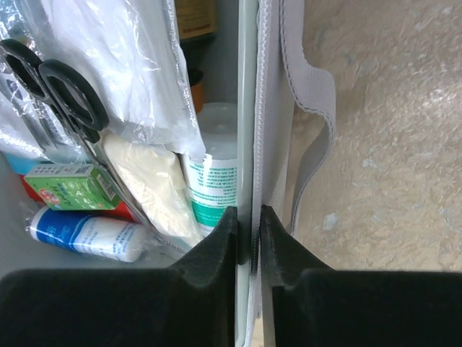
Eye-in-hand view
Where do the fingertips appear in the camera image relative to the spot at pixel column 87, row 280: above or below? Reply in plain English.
The fingertips appear above the spot at pixel column 87, row 280 in the camera image.
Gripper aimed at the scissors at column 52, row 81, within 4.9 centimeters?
No.
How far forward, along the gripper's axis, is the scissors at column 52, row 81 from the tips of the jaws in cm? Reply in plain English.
3.7 centimeters along the approach axis.
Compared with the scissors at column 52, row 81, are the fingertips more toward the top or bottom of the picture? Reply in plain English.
The fingertips are nearer the bottom of the picture than the scissors at column 52, row 81.
